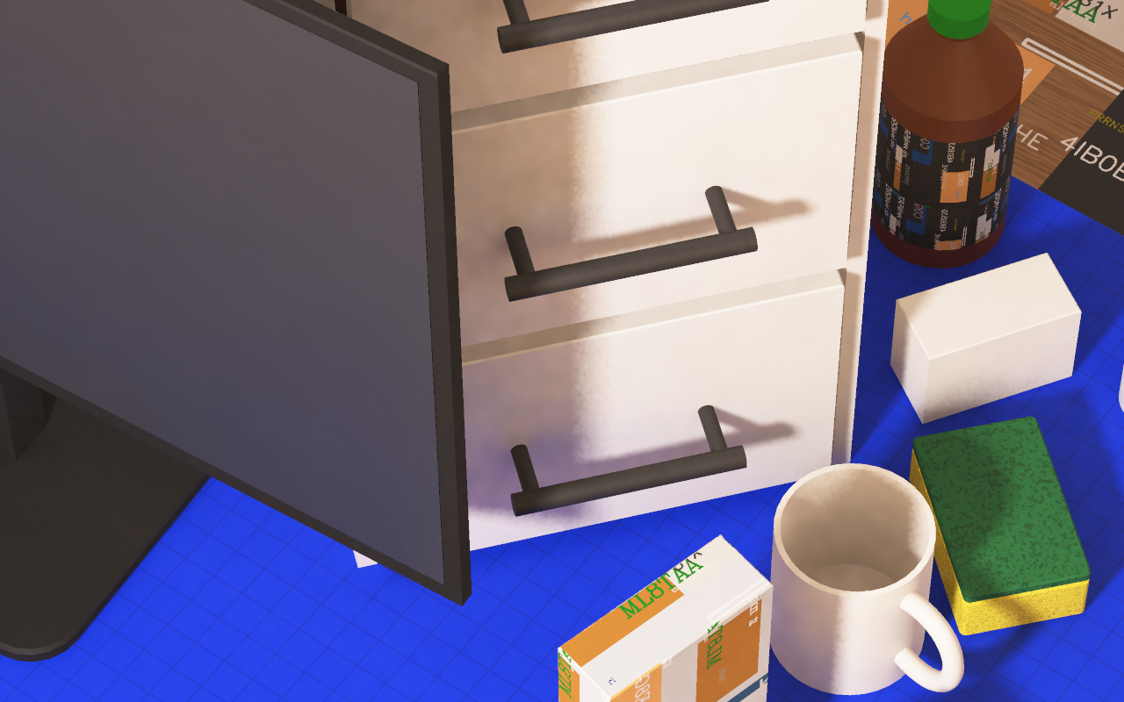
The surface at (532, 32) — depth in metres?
1.67m
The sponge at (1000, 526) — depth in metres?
1.99m
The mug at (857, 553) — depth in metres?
2.00m
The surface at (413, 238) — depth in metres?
1.68m
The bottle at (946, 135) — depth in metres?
2.04m
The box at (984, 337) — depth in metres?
2.03m
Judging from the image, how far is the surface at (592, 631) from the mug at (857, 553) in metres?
0.25m
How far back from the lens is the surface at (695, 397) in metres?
1.95m
